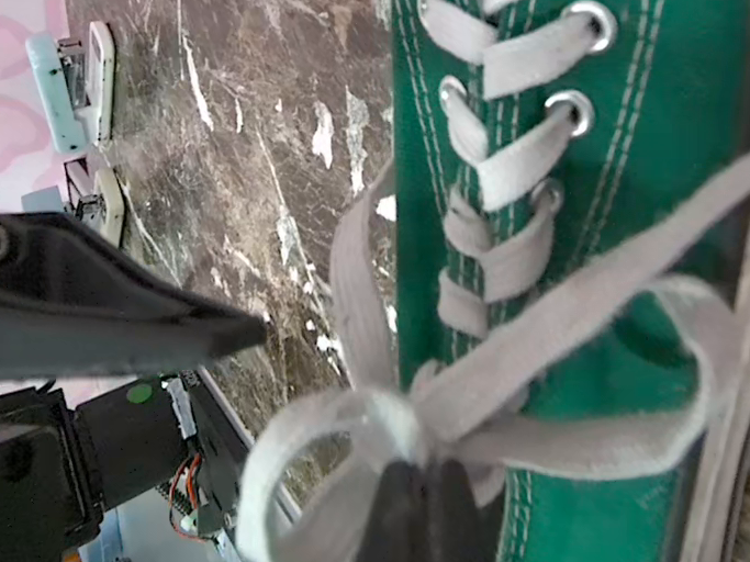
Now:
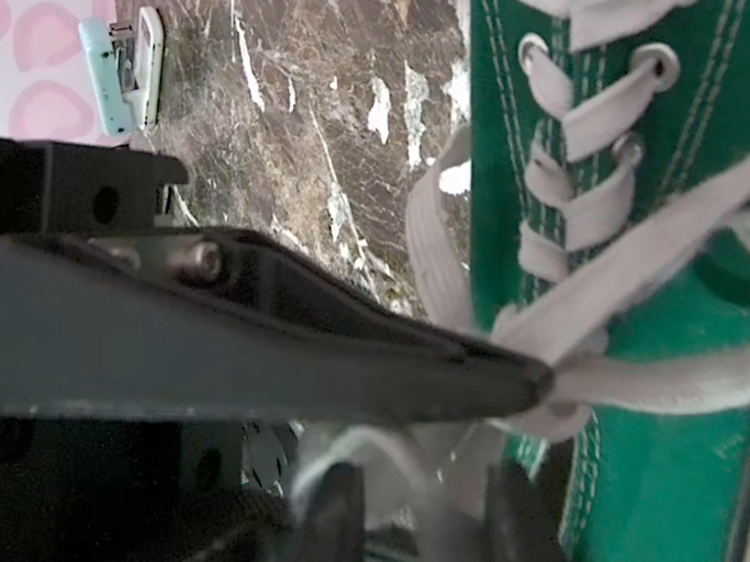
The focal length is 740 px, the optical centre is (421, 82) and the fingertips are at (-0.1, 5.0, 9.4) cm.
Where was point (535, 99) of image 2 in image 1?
[453, 145]
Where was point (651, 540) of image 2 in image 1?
out of view
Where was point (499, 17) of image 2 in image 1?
[419, 57]
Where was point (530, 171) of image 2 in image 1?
[449, 219]
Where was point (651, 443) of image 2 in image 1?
[576, 495]
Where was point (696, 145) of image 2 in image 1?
[613, 192]
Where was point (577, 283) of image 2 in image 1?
[498, 344]
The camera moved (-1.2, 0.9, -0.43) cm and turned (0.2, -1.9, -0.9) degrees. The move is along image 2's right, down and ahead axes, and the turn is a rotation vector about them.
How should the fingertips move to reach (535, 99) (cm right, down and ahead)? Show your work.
In image 1: (453, 145)
Lens distortion: small
Corrected for the turn = (453, 145) rotated by (-0.2, 1.9, 0.9) degrees = (477, 148)
Parallax in x = 477 - 535 = -58 px
Pixels from centre = 477 - 421 = 56 px
Depth = (focal length * move right - pixels from centre * move ahead) / parallax = (740 * (-1.2) - 56 * (-0.43)) / (-58) = (-888 - (-24.08)) / (-58) = -863.92 / (-58) = 14.9 cm
Right of the camera = (x - centre x) * depth / focal length = (535 - 421) * 14.9 / 740 = 2.3 cm
Down from the camera = (y - centre y) * depth / focal length = (99 - 82) * 14.9 / 740 = 0.3 cm
From the fingertips = (right, down, depth) - fingertips = (2.3, 0.3, 14.9) - (-0.1, 5.0, 9.4) = (2.4, -4.7, 5.5) cm
Between the fingers? no
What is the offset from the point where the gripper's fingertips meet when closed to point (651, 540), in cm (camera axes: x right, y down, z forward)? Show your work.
In image 1: out of view, so can't triangulate
Depth: about 15.5 cm
Right of the camera: about 4.8 cm
Down from the camera: about 9.0 cm
From the fingertips = (right, down, depth) - fingertips = (4.8, 9.0, 15.5) - (-0.1, 5.0, 9.4) = (4.9, 4.0, 6.1) cm
Between the fingers? no
